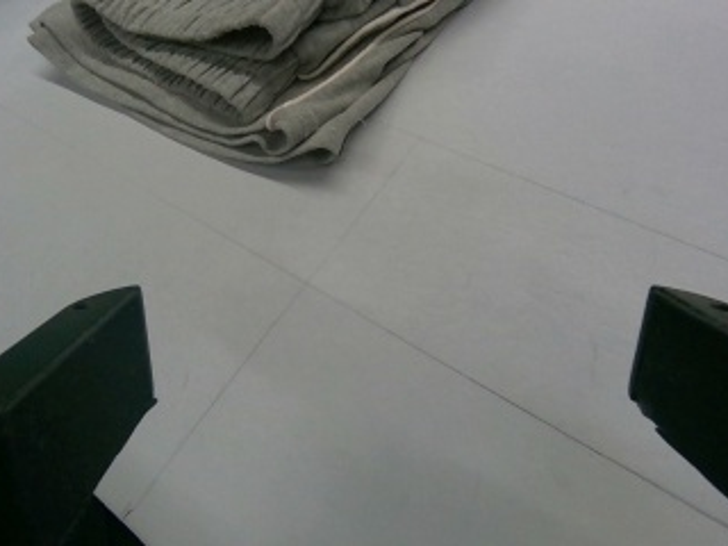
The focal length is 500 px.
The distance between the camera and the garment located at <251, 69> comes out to 23.3 cm.
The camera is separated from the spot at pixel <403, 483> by 16.7 cm.
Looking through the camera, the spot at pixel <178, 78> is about 26.0 cm away.
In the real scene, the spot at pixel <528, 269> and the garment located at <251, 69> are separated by 15.7 cm, point to point.
